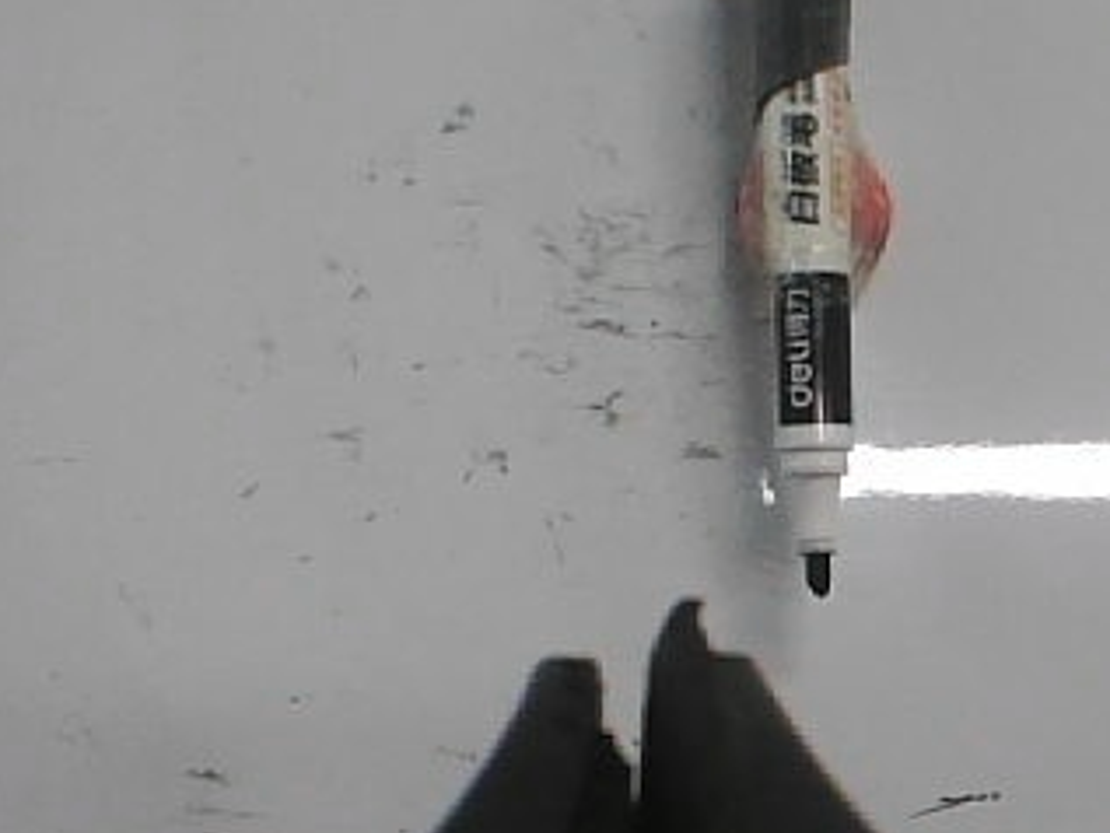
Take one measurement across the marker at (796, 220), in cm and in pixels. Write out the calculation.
Real size ≈ 2.8 cm
Endpoints: (740, 222), (887, 219)
Size in pixels = √((887 - 740)² + (222 - 219)²) = 147 px
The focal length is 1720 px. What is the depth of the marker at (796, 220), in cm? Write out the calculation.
Depth = focal length × real size / size in pixels = 1720 × 2.8 / 147 = 32.8 cm
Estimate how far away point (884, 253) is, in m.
0.339
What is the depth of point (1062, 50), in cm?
34.3
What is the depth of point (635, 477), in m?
0.334
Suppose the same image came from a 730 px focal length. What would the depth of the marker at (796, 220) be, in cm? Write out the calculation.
Depth = focal length × real size / size in pixels = 730 × 2.8 / 147 = 13.9 cm
